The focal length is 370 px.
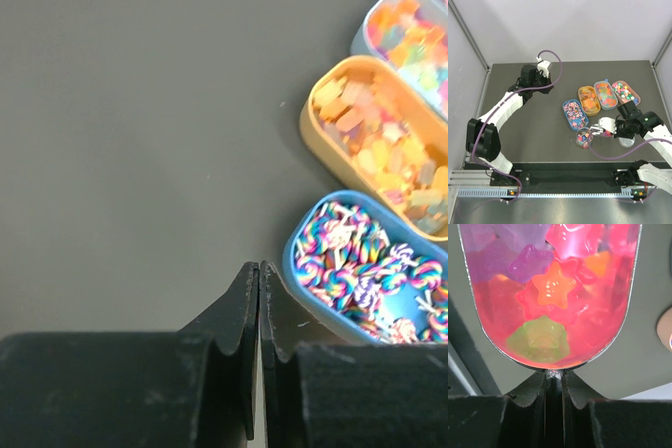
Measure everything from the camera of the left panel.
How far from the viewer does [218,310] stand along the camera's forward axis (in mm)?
94

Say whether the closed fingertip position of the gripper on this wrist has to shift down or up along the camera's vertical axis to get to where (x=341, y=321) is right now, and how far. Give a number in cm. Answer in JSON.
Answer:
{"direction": "down", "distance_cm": 6.0}

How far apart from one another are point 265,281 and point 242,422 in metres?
0.055

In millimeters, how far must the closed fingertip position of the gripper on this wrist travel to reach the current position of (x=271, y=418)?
85

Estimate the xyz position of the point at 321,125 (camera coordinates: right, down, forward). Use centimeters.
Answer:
(9.2, -9.3, 33.8)

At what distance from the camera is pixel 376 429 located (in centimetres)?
2.8

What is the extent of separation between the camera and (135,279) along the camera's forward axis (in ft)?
1.064

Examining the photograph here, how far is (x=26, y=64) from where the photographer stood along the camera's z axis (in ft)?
1.157

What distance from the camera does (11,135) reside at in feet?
1.116

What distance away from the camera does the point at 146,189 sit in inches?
13.35

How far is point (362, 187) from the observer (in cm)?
32.1

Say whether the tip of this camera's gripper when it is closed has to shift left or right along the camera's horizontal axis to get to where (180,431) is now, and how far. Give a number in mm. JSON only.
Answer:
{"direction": "left", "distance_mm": 18}

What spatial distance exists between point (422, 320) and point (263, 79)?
0.931ft

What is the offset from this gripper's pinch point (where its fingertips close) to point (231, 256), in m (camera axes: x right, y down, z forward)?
(-0.008, 0.011, 0.185)

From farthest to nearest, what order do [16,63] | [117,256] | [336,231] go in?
[16,63] → [117,256] → [336,231]

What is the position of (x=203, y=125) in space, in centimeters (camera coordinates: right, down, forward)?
(-1.9, -9.5, 35.4)

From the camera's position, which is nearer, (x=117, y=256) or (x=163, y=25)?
(x=117, y=256)

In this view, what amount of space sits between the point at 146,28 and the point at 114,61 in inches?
1.93

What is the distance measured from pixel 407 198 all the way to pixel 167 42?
0.284 meters

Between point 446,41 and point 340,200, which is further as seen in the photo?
point 446,41

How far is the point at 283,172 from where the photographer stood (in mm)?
351

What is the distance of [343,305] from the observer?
0.985 feet

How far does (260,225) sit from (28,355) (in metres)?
0.310

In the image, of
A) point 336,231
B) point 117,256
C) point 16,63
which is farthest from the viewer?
point 16,63

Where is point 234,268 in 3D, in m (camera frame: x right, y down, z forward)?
(0.010, 0.040, 0.332)

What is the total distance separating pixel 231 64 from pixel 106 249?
0.713 feet

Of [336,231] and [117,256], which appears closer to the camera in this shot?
[336,231]
